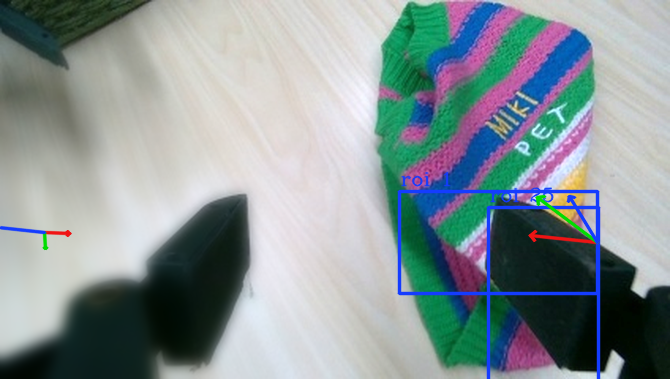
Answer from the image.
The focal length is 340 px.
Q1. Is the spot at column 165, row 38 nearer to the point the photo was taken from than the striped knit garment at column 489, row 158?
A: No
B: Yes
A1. A

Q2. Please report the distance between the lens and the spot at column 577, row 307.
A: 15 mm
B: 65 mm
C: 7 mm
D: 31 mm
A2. B

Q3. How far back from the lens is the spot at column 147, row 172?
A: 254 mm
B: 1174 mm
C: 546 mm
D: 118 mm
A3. A

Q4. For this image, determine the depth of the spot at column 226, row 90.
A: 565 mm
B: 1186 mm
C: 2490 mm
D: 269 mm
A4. D

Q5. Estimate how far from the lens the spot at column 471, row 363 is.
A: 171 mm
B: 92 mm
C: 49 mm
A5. A

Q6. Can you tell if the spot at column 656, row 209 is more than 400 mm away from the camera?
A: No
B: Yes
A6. A

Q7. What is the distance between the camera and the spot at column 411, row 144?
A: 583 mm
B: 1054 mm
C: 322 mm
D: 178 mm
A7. D

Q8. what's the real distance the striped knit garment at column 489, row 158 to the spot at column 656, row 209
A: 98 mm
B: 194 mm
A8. A

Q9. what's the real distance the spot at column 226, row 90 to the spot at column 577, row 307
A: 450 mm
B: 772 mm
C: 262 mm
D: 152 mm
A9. C

